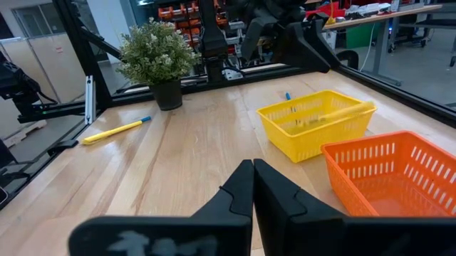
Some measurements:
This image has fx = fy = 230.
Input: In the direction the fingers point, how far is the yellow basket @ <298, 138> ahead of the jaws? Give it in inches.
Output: 7.7 inches in the pointing direction.
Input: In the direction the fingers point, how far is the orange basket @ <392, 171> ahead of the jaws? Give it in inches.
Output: 6.1 inches in the pointing direction.
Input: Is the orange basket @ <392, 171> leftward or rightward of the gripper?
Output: From what I can see, right.
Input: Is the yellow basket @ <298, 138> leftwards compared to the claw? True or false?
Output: false
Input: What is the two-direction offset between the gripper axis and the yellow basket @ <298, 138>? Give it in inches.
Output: It's 3.3 inches right and 2.7 inches down.
